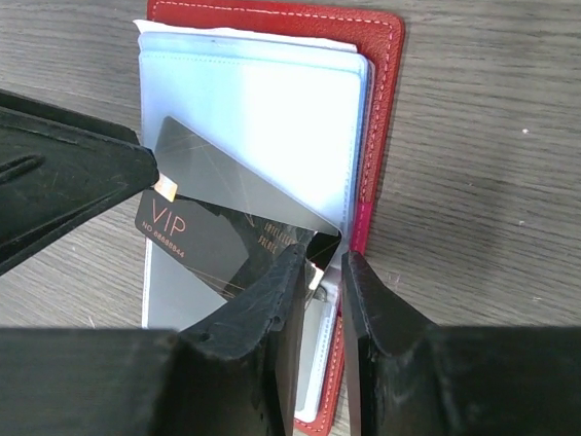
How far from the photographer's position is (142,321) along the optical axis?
227mm

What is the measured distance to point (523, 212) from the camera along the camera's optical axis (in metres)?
0.121

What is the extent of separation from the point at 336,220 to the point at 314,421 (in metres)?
0.087

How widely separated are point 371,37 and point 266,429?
0.363ft

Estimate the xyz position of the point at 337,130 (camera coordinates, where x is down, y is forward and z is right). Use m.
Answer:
(-0.028, 0.140, 0.015)

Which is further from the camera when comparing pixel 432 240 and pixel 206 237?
pixel 206 237

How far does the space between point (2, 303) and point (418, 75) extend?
1.050 feet

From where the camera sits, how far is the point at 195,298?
19.2 centimetres

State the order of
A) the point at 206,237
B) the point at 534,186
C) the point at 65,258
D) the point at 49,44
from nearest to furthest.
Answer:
1. the point at 534,186
2. the point at 206,237
3. the point at 49,44
4. the point at 65,258

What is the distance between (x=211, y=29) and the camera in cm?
16.4

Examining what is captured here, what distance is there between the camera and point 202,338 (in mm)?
77

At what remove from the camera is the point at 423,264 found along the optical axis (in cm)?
14.2

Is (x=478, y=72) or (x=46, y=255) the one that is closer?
(x=478, y=72)

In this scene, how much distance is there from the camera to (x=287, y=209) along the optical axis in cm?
15.7

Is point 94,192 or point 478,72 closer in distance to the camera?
point 478,72

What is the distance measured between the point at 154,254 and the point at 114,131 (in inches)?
2.15

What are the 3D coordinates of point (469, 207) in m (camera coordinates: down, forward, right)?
(-0.003, 0.130, 0.054)

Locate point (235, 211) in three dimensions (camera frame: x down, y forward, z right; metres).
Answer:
(-0.003, 0.168, -0.020)

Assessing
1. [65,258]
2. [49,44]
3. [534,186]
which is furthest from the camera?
[65,258]

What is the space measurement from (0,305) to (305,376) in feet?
0.837

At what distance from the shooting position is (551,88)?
11.0 centimetres

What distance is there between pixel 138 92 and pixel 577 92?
0.167 metres

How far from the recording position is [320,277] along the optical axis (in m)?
0.156
